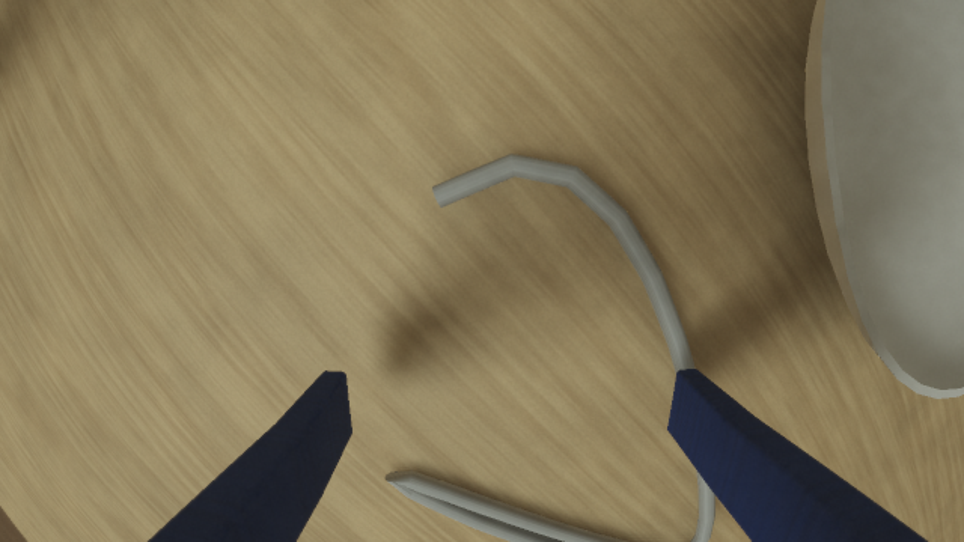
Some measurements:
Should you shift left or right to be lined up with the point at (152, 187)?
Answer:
Left, as far as I can tell.
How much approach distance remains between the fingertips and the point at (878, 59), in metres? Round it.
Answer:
Estimated 0.01 metres.
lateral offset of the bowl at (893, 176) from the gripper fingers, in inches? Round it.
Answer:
Looks like 5 inches right.
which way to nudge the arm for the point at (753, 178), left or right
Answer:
Going by the photo, right.
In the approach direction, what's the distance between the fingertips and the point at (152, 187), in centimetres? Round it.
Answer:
Around 3 centimetres forward.
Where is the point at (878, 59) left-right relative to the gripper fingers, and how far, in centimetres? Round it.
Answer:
Best guess: 13 centimetres right.
